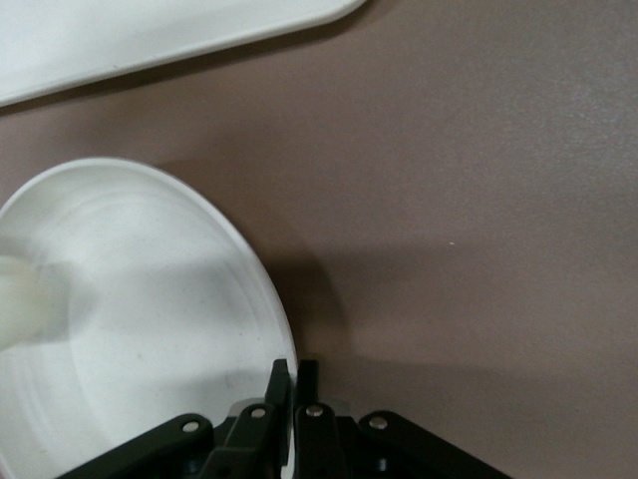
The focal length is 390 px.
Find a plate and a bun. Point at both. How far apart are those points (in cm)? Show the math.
Plate: pixel (150, 299), depth ~ 18.9 cm
Bun: pixel (22, 299), depth ~ 18.8 cm
Gap in the image plane ~ 6.3 cm
Depth gap = 18.9 - 18.8 = 0.1 cm
Straight-line distance = sqrt(gap in the image plane**2 + depth gap**2) = sqrt(6.3**2 + 0.1**2) = 6.3 cm
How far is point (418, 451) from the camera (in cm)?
9.6
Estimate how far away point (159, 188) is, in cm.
17.1
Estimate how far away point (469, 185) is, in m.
0.139
